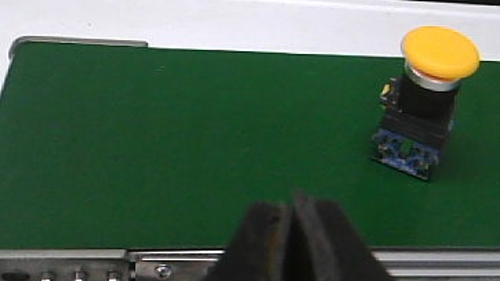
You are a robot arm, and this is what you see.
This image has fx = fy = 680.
Ignore everything else; how wide is the yellow button at x=438, y=51?
I'd put it at 3.6 cm.
Tell me the distance from the viewpoint to the yellow button at x=438, y=51.
The depth is 32.5 cm.
